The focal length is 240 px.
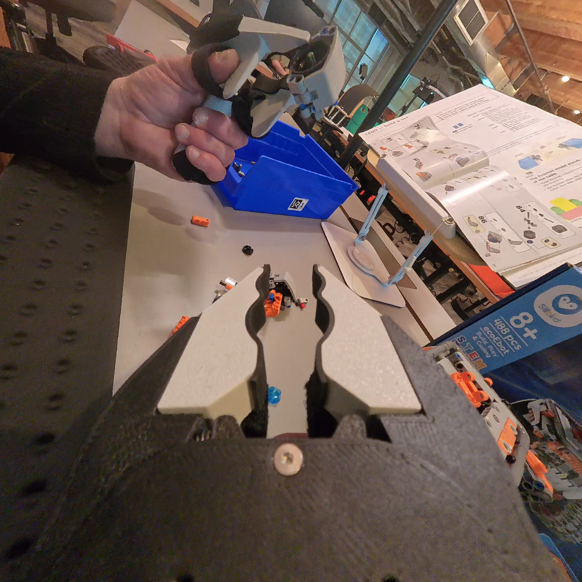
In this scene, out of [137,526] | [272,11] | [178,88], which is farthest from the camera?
[272,11]

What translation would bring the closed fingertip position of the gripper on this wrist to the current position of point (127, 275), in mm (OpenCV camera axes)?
(-161, 0, 86)

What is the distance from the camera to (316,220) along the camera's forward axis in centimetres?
56.2

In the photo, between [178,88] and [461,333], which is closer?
[178,88]

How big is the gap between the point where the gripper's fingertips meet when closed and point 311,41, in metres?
0.17

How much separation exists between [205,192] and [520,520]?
45.1 cm

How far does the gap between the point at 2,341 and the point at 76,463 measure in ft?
0.29

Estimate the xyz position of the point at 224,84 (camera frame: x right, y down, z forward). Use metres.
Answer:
(-0.058, -0.179, 0.211)

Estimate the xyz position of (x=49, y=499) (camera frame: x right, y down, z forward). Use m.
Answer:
(-0.118, 0.101, 0.119)

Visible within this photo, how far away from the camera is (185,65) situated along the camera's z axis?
0.21 m

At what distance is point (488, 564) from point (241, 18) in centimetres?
30.8

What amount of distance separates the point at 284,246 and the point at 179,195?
176 millimetres

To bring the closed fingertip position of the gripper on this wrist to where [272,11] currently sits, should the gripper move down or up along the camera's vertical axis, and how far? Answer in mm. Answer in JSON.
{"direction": "up", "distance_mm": 5121}

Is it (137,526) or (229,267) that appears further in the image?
(229,267)

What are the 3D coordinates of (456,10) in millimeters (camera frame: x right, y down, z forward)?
(2593, -4400, 3829)

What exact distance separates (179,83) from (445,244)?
37.8cm

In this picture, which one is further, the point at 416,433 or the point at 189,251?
the point at 189,251

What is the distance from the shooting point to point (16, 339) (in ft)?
0.50

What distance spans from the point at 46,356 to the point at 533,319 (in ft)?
1.48

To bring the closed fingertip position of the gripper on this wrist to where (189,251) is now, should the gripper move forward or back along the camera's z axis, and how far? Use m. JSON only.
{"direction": "forward", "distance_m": 0.149}

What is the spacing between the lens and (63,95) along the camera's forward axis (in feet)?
0.75

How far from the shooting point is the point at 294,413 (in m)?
0.24

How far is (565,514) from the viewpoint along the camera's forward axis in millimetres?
252

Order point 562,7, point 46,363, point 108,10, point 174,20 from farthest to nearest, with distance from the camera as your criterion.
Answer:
1. point 562,7
2. point 108,10
3. point 174,20
4. point 46,363

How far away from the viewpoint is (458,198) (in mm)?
366

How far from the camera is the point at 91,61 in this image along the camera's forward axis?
419mm

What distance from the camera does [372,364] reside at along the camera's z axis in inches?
2.94
